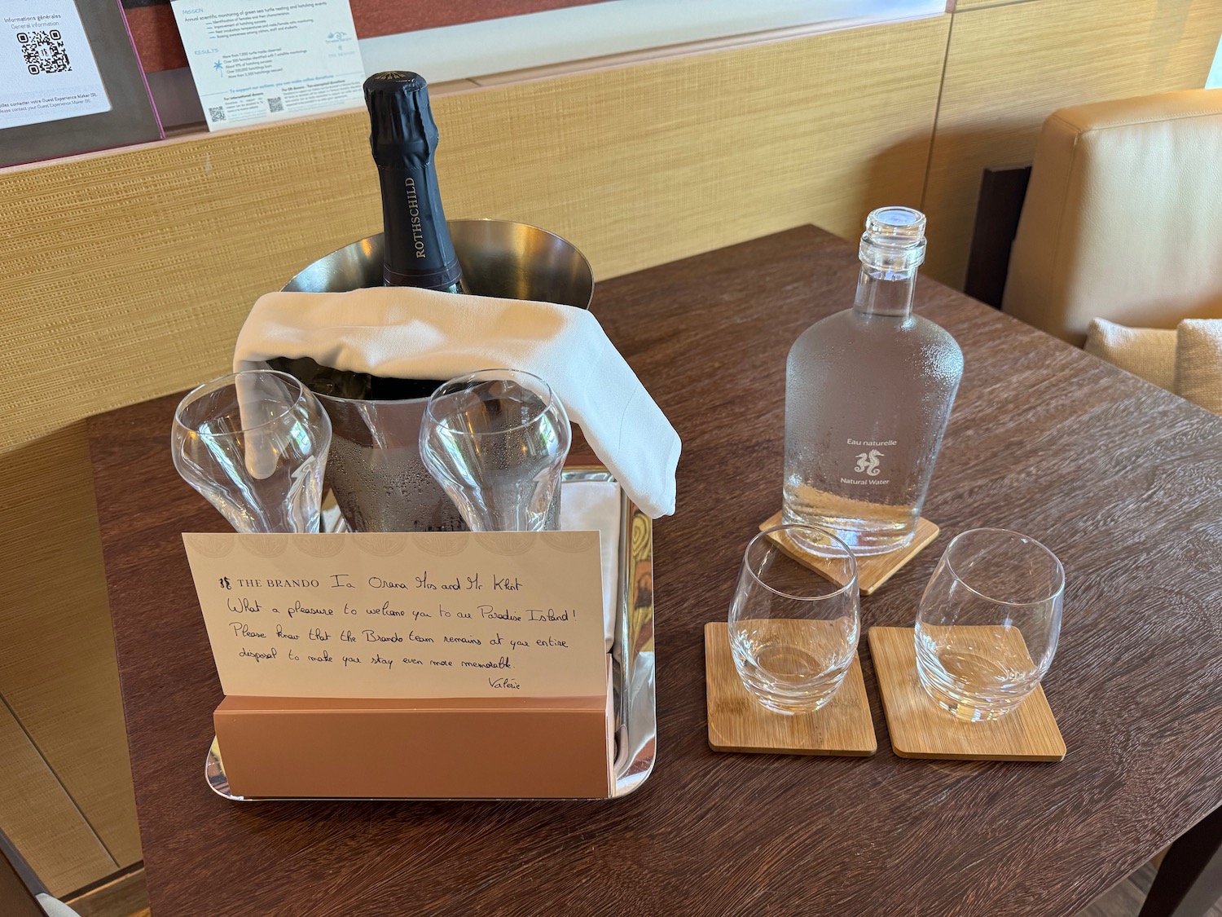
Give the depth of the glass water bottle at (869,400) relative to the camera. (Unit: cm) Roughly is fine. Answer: 76 cm.
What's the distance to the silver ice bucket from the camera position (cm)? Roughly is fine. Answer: 63 cm.
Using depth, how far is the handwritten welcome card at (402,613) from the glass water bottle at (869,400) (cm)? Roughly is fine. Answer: 33 cm.
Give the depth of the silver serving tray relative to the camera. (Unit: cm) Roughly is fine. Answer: 72 cm.
